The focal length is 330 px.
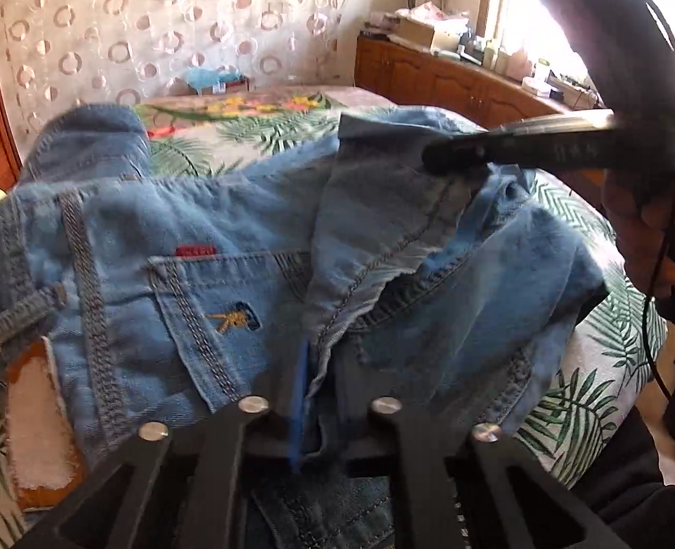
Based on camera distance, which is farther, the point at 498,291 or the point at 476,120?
the point at 476,120

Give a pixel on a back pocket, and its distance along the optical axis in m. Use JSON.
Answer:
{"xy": [218, 308], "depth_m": 0.139}

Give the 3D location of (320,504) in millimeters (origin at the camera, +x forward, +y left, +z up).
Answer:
(89, 5, -76)

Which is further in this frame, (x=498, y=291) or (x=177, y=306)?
(x=498, y=291)

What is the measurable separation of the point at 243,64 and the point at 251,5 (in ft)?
1.313

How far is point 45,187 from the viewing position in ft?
0.381

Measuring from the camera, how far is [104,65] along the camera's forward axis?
119.0cm

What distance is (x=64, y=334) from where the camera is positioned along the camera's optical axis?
10.1 centimetres

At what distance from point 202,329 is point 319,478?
76 mm

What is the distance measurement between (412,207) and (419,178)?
0.074 feet

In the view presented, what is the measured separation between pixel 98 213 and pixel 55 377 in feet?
0.270

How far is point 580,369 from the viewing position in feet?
0.565

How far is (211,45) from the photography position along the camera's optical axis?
146.7 cm

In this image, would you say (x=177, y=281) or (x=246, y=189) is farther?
(x=246, y=189)

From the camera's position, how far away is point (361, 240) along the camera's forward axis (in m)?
0.158

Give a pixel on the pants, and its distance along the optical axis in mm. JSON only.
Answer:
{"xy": [129, 245], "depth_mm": 134}

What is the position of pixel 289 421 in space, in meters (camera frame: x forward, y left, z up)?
(0.075, 0.012, -0.037)

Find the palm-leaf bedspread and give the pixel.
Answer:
(588, 404)

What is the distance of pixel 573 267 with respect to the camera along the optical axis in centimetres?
17.1

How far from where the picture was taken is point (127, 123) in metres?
0.261
